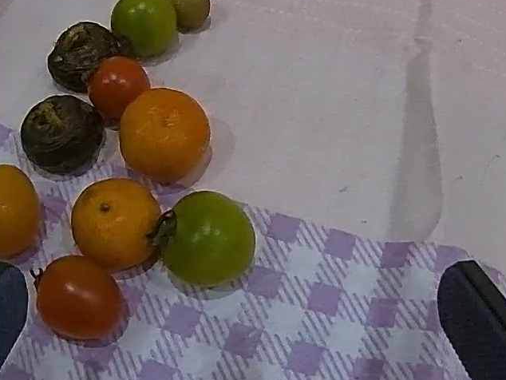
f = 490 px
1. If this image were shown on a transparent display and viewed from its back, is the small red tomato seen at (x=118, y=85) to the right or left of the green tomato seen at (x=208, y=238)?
Right
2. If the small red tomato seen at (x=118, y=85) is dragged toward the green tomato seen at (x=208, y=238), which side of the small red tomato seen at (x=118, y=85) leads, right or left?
Right
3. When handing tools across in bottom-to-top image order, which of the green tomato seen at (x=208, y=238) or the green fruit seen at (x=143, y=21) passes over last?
The green fruit
